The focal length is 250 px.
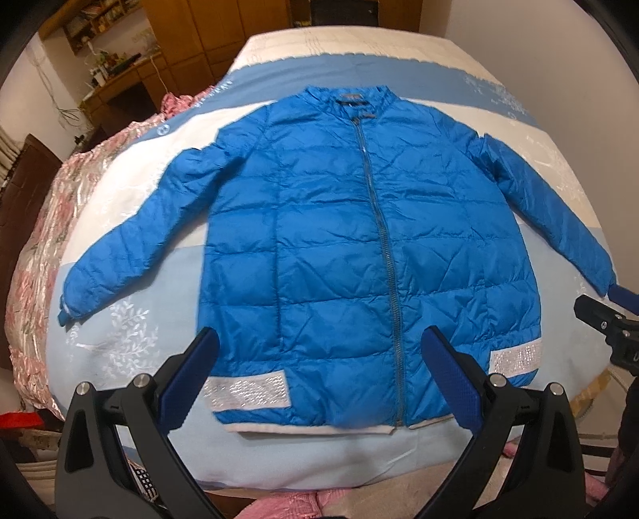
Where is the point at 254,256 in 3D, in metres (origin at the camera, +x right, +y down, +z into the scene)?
(-0.081, -0.009, 0.288)

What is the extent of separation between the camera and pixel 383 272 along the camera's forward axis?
0.264 m

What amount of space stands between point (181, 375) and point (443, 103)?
65.5 cm

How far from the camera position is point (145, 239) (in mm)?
336

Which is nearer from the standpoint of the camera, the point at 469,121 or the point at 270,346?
the point at 270,346

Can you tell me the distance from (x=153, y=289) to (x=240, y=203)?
0.194 metres

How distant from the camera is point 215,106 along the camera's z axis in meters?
0.457

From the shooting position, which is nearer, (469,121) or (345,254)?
(345,254)

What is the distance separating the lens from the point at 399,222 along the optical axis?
0.938 ft

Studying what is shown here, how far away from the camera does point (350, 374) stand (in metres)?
0.231

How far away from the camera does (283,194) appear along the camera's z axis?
12.83 inches

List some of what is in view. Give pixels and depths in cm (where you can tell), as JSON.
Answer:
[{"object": "bed", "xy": [399, 463], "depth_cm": 20.5}, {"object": "pink floral quilt", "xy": [52, 224]}, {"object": "bright blue quilted jacket", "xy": [352, 240], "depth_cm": 27.9}]

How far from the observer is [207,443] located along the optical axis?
0.223 metres

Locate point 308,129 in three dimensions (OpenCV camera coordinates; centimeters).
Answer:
(-2.2, -23.3, 38.2)

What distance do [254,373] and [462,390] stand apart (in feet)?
0.738

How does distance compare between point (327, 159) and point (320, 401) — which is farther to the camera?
point (327, 159)

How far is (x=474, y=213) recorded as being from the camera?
0.295m

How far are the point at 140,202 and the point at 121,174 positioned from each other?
169 millimetres
